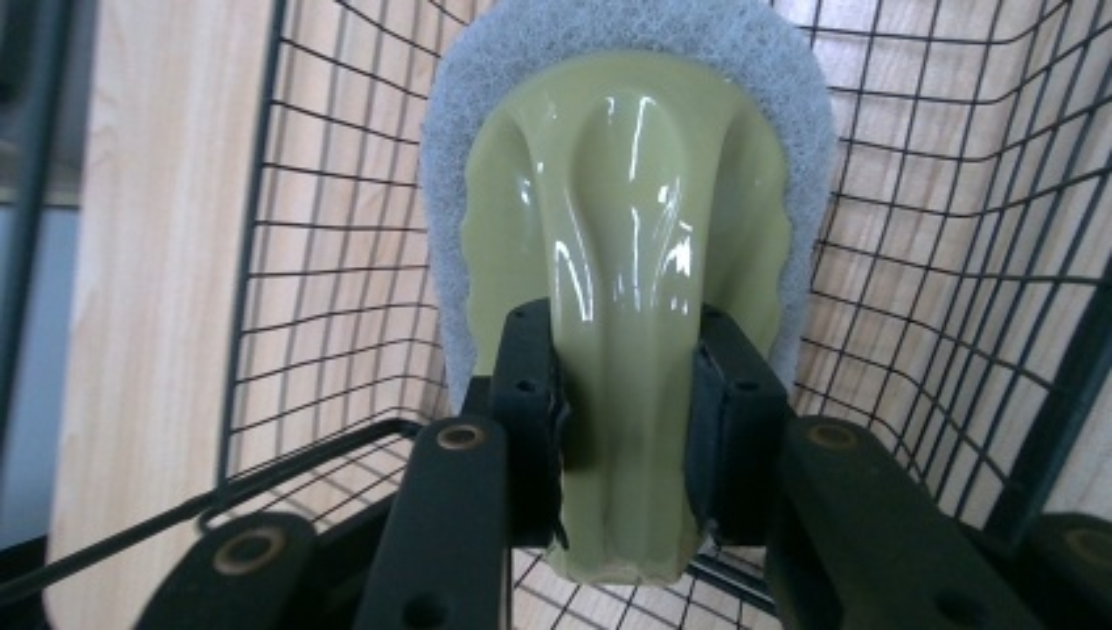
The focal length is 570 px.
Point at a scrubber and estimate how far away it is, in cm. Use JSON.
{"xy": [628, 143], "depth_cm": 8.5}
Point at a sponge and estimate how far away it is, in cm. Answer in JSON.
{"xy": [531, 32], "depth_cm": 9.7}
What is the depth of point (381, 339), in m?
0.216
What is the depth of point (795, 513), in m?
0.069
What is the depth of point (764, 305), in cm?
9.8
